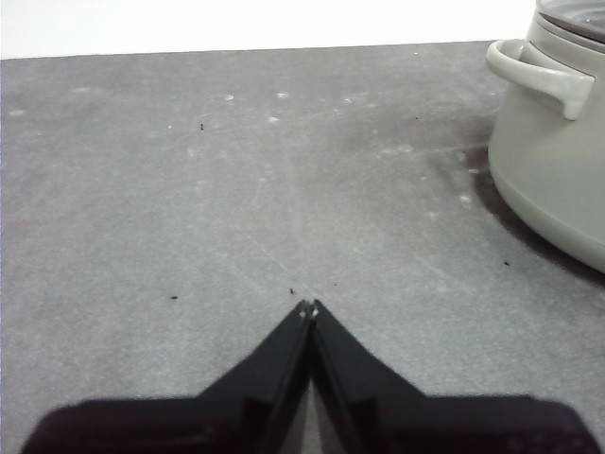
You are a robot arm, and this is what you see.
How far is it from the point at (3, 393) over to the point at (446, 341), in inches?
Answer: about 9.0 in
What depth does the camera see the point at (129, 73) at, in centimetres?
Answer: about 58.7 cm
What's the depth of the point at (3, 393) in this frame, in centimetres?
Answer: about 21.1 cm
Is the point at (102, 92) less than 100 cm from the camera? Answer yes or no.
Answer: yes
